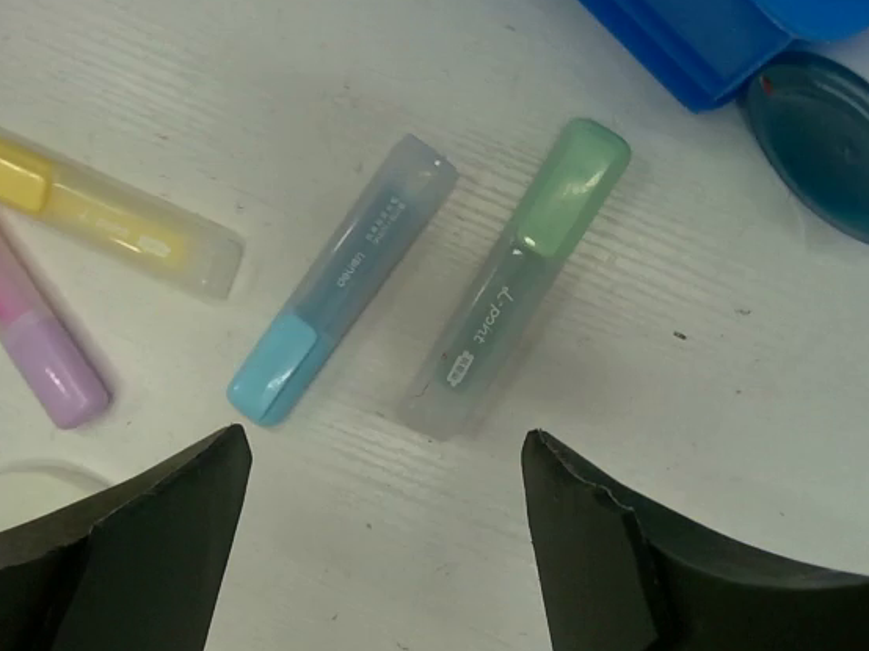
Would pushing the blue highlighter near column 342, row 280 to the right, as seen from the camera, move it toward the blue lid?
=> yes
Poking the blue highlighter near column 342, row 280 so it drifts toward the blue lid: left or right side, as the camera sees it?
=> left
